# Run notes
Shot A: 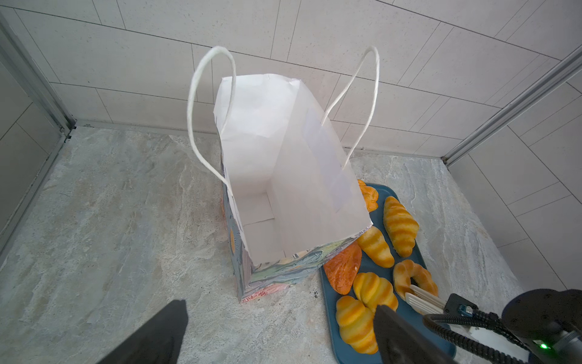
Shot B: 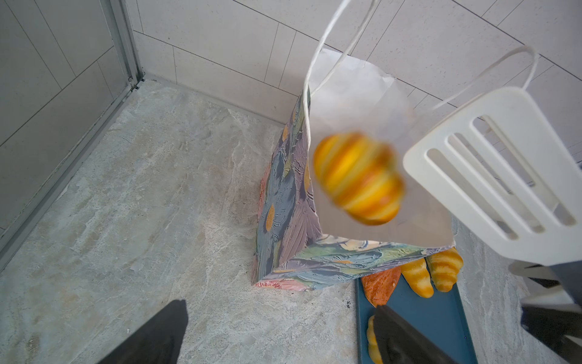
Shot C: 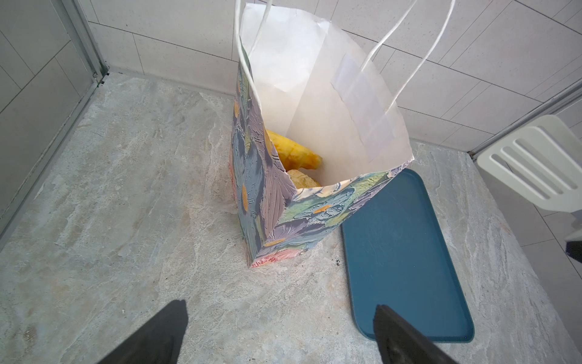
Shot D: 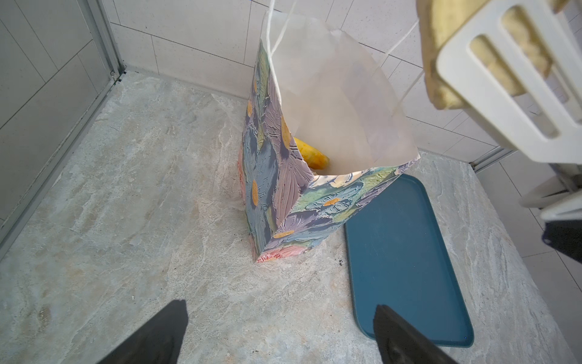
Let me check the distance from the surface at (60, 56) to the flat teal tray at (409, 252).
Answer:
31.6 inches
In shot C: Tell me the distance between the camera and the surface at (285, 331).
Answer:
12.8 inches
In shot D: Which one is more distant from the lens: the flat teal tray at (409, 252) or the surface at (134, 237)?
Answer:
the flat teal tray at (409, 252)
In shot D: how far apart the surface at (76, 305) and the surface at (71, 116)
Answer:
14.3 inches
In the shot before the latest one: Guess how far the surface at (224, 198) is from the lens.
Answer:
15.7 inches
